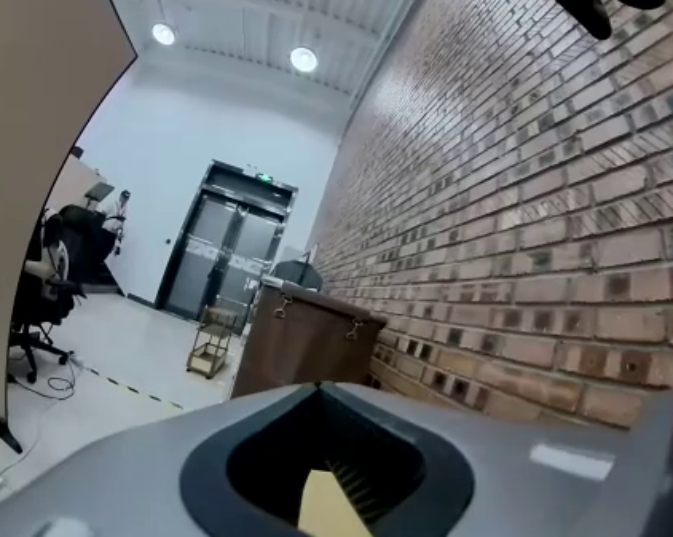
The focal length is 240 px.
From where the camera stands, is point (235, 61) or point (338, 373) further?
point (235, 61)

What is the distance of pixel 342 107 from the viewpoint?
5195mm

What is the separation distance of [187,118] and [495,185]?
234.99 inches

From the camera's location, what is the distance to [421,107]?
1.28 meters

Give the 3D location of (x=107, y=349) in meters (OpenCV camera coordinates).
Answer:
(-2.057, 0.750, 1.570)

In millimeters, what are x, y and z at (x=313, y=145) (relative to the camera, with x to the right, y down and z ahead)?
(-474, -2722, 4974)

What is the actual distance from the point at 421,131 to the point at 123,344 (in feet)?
10.08

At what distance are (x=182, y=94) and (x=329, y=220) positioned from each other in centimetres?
488.7

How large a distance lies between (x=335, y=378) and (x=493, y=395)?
0.43 m

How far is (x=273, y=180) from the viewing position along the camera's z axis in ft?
15.32

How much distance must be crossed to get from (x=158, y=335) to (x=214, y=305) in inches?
68.49

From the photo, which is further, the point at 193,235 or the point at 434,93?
the point at 193,235

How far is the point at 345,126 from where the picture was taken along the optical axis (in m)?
5.20

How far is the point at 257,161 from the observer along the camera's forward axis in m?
4.62

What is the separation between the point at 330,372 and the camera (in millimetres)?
688

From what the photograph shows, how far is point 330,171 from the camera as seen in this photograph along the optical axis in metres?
5.04

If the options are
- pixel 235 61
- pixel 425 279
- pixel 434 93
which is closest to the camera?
pixel 425 279

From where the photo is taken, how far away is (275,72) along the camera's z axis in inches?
187.47

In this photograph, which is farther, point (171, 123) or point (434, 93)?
point (171, 123)

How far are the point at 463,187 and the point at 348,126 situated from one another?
4.87 m

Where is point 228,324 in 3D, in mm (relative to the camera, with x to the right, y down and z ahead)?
(-1202, 633, 2502)

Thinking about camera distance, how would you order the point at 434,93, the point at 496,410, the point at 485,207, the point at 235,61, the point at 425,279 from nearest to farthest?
the point at 496,410 → the point at 485,207 → the point at 425,279 → the point at 434,93 → the point at 235,61

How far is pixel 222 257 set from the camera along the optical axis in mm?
4415
